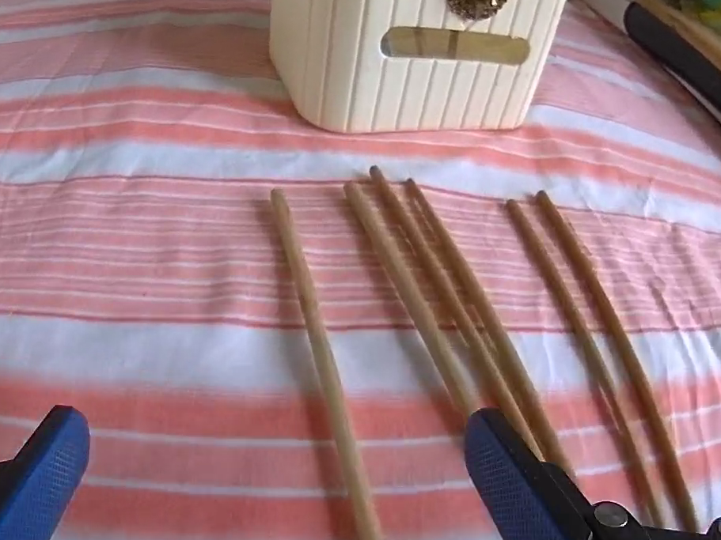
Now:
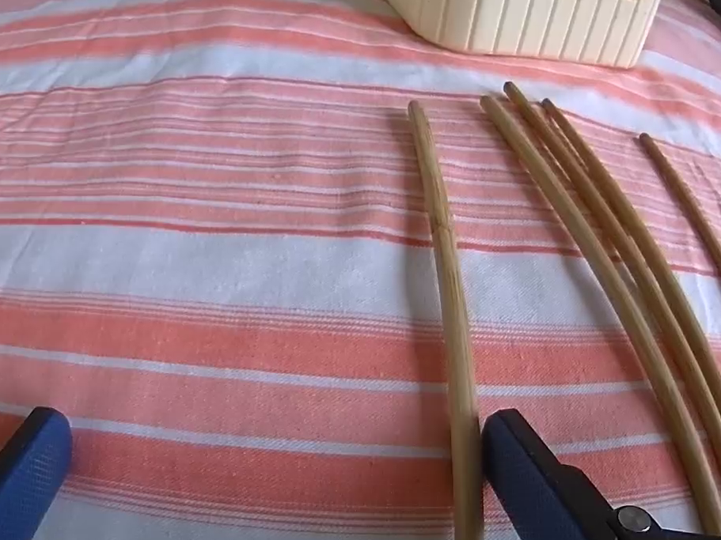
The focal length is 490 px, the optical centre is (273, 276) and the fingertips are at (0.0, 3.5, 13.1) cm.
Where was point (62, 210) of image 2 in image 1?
out of view
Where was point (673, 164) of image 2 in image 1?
[540, 225]
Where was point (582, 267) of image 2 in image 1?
[413, 339]
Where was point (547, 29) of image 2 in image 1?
[424, 105]
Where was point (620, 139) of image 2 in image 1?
[485, 207]
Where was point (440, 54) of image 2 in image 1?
[321, 136]
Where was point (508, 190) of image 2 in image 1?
[354, 273]
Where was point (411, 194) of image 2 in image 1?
[268, 283]
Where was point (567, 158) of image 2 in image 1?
[417, 236]
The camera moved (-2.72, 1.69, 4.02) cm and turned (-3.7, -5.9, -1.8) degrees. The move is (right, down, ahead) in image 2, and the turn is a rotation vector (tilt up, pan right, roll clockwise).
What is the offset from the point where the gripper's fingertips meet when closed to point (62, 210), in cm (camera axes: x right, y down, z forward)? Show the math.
Same point in image 1: out of view, so can't triangulate
Estimated depth ~ 15.2 cm
Right of the camera ~ -7.1 cm
Down from the camera ~ -2.2 cm
Offset = (right, down, depth) - fingertips = (-7.1, -2.2, 15.2) - (0.0, 3.5, 13.1) = (-7.1, -5.7, 2.1) cm
Between the fingers? no
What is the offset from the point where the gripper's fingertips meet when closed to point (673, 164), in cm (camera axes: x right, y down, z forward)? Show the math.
Same point in image 1: (540, 225)
Lens distortion: too large to triangulate
Estimated depth ~ 17.0 cm
Right of the camera ~ 19.0 cm
Down from the camera ~ -5.3 cm
Offset = (right, down, depth) - fingertips = (19.0, -5.3, 17.0) - (0.0, 3.5, 13.1) = (19.0, -8.8, 3.9) cm
Between the fingers? no
